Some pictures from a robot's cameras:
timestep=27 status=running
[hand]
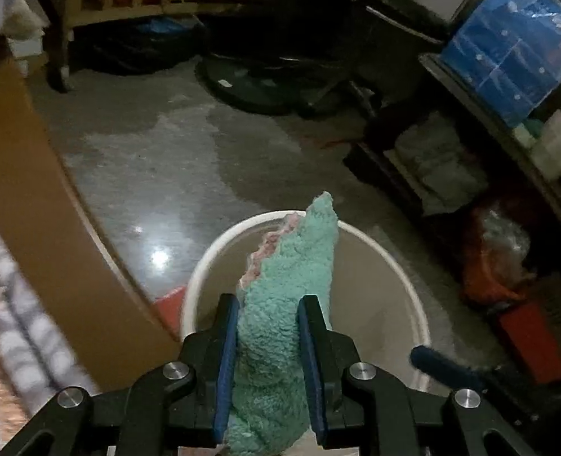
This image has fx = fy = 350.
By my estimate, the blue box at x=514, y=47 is 0.603 meters from the camera.
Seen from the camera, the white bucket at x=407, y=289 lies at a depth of 0.377 meters.
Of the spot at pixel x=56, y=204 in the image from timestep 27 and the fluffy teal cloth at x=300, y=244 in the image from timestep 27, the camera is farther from the spot at pixel x=56, y=204 in the image from timestep 27.
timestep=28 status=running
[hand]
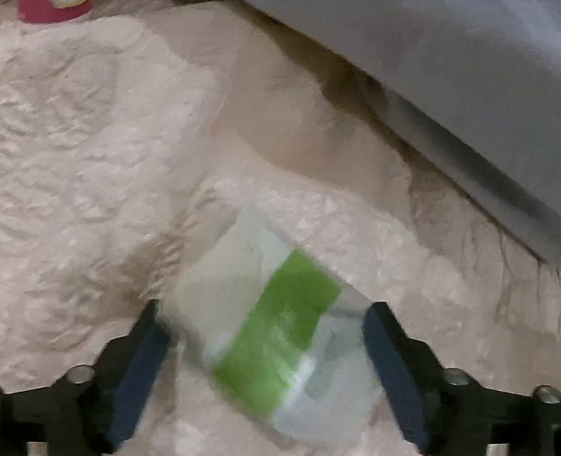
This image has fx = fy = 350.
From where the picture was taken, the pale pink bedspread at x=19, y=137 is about 0.104 meters away.
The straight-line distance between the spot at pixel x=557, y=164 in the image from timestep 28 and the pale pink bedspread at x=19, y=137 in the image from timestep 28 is 0.213 meters.
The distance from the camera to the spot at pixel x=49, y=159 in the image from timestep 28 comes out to 0.106 meters.
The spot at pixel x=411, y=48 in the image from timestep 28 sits 0.110 meters from the camera.
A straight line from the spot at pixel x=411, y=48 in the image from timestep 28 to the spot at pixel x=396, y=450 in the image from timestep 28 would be 0.155 meters long.
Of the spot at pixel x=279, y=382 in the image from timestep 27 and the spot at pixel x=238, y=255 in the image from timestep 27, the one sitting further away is the spot at pixel x=238, y=255 in the image from timestep 27.
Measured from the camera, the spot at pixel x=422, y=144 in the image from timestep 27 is 0.896 meters away.
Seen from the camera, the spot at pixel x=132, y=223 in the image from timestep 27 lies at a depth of 0.694 meters.
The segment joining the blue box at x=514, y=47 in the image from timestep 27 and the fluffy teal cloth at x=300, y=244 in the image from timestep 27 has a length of 0.844 meters.
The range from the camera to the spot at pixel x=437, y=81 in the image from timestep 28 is 0.114 meters.
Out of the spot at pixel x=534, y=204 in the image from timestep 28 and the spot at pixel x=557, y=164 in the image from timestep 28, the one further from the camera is the spot at pixel x=534, y=204 in the image from timestep 28.
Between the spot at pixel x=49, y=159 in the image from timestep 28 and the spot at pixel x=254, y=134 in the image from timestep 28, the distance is 0.084 meters.
